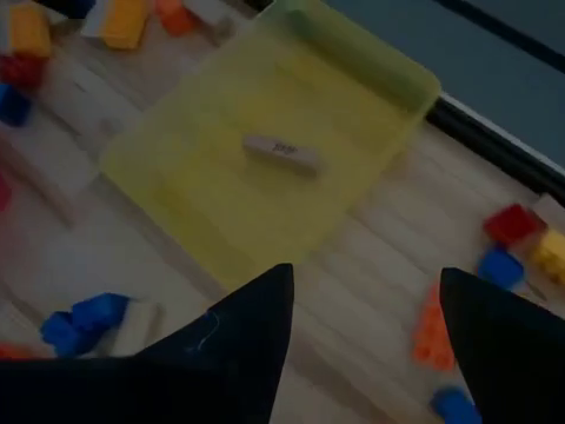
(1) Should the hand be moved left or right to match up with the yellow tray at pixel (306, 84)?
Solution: left
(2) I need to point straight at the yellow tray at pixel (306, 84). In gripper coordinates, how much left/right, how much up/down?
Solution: left by 4.4 centimeters, then up by 4.1 centimeters
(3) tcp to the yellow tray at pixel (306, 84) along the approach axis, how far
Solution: ~34.7 centimeters
